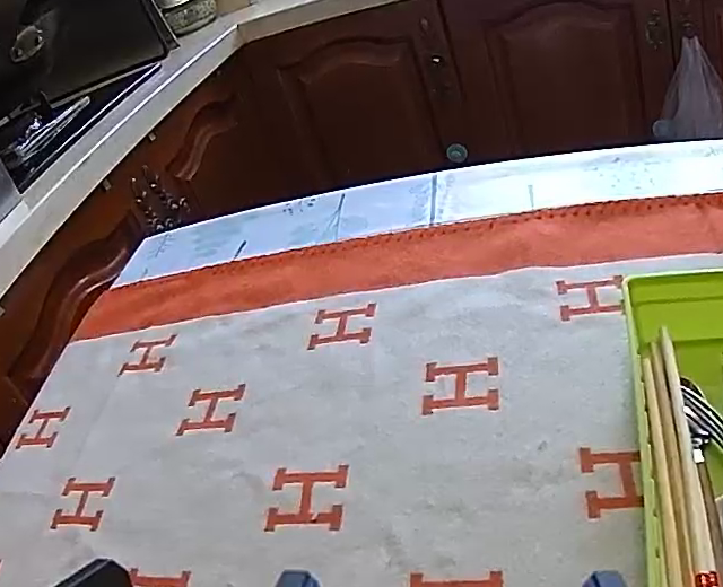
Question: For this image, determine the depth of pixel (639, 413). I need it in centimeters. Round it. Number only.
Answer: 29

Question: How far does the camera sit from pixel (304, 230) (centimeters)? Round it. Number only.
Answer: 63

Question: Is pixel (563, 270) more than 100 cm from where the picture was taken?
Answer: no

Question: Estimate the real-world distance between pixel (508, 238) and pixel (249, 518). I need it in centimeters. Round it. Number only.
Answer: 28

